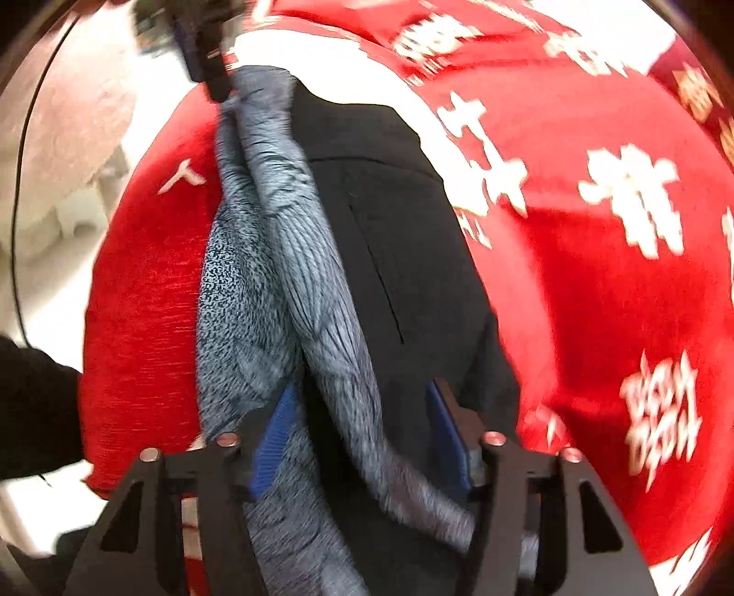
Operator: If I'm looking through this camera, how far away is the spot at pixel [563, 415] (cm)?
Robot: 29.7 centimeters
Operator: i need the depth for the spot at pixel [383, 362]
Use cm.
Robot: 12.9 centimeters
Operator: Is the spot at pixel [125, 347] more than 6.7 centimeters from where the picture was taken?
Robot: yes
